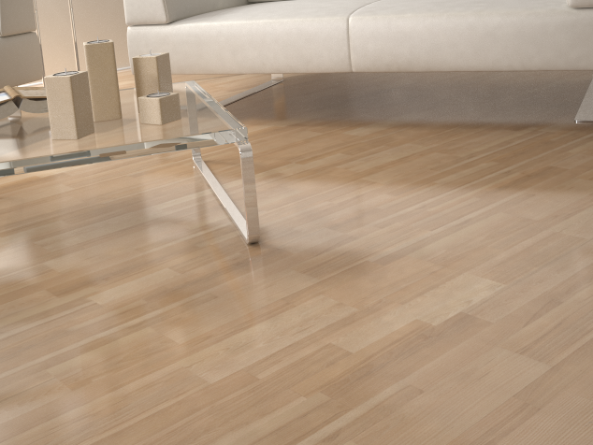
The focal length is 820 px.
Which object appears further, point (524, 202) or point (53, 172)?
point (53, 172)

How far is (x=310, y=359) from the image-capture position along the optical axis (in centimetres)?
130

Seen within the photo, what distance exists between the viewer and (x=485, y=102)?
9.68ft

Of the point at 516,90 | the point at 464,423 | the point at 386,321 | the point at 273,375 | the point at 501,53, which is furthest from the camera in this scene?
the point at 516,90

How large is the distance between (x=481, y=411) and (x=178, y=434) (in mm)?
397

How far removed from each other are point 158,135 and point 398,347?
0.71 m

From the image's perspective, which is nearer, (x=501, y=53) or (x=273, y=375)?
(x=273, y=375)

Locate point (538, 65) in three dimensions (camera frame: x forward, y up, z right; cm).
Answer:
(241, 46, 73)

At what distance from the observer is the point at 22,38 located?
299 cm

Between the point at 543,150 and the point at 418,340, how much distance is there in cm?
115

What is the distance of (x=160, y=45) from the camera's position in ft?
9.61

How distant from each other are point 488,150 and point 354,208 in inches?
22.7

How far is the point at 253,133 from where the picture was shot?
2.79m

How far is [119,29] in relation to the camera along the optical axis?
452 cm

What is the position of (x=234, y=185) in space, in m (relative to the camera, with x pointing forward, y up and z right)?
(2.21, 0.10, -0.17)

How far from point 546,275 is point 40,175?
1582 millimetres

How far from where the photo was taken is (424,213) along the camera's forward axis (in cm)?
187

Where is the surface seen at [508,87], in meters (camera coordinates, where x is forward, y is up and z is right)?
(3.18, 0.53, 0.84)

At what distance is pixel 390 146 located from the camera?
97.1 inches

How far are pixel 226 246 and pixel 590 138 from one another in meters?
1.18

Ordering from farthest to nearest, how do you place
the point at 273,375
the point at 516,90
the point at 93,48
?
the point at 516,90 > the point at 93,48 > the point at 273,375

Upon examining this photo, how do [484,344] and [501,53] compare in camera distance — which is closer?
[484,344]

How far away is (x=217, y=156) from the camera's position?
2.53 metres
